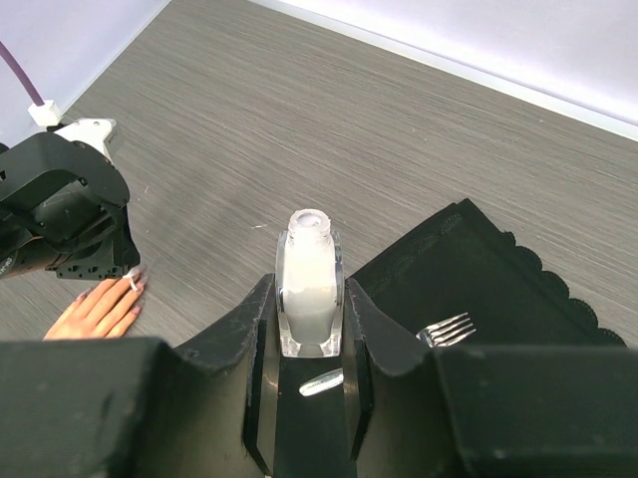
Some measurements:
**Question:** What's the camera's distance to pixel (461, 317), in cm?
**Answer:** 41.5 centimetres

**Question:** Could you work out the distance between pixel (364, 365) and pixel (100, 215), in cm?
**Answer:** 26.9 centimetres

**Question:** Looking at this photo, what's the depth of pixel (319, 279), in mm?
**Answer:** 118 millimetres

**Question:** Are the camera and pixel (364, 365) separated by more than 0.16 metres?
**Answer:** nope

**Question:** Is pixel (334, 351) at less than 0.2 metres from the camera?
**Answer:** yep

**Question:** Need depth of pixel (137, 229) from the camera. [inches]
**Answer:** 21.2 inches

